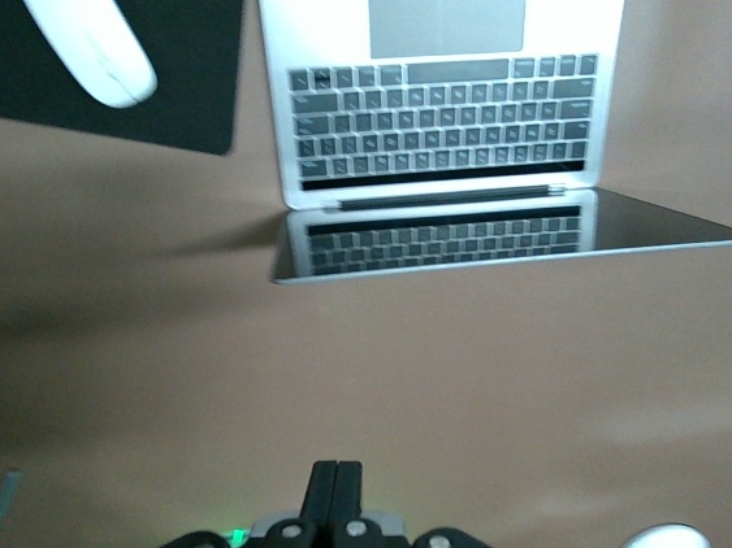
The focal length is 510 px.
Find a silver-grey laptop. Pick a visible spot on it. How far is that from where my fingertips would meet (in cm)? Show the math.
Where the fingertips would meet: pixel (337, 490), depth ~ 16.4 cm
Silver-grey laptop: pixel (441, 107), depth ~ 44.3 cm
Ahead = object depth - fingertip depth = 44.3 - 16.4 = 27.9 cm
Right of the fingertips ~ 7.4 cm
Down from the fingertips ~ -23.3 cm
Total distance = sqrt(ahead**2 + right**2 + down**2) = sqrt(27.9**2 + 7.4**2 + (-23.3)**2) = 37.1 cm
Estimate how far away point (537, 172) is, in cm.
47.9
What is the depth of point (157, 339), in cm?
51.1
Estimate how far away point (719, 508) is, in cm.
72.4
